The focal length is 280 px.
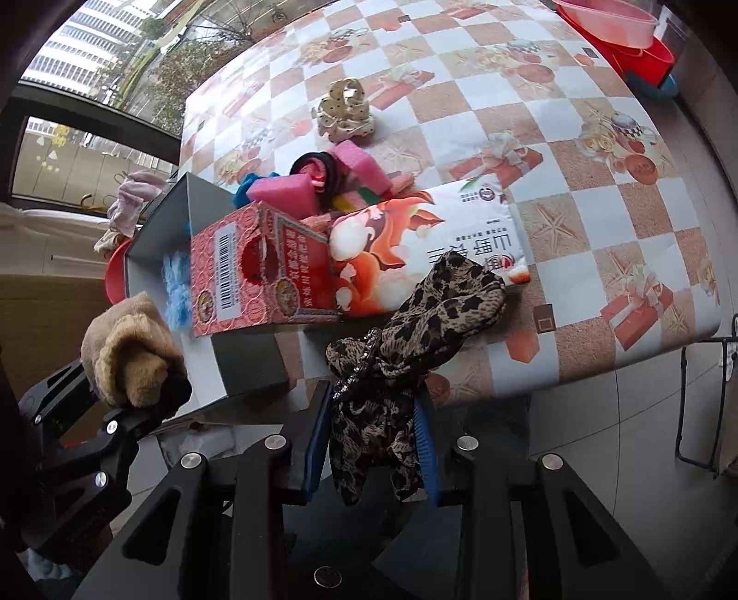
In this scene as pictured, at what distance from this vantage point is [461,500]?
65 millimetres

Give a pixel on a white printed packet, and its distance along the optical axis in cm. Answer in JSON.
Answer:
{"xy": [442, 235], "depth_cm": 20.0}

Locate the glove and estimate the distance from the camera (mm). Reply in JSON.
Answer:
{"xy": [129, 350], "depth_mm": 93}

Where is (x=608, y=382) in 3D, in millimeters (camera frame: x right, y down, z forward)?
(709, 202, 618)

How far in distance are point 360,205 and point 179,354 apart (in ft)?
0.704

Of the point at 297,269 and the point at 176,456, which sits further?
the point at 176,456

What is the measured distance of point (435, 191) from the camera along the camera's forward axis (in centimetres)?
20.5

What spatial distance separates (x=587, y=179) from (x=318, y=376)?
1.203ft

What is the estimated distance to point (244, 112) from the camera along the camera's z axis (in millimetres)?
367

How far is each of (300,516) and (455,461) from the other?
1.062ft

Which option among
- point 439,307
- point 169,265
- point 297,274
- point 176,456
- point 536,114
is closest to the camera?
point 439,307

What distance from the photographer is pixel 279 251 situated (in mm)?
169

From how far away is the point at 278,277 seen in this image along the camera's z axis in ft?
0.541

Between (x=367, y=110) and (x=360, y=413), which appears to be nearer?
(x=360, y=413)

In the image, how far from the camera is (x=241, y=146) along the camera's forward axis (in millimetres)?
364

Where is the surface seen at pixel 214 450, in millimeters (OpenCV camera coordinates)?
(-668, 573, 977)

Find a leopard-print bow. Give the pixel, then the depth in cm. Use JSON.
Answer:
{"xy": [415, 333], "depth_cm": 9.9}

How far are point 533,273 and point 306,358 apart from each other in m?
0.256

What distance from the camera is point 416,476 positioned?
104 mm

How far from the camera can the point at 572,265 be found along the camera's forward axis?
0.219m
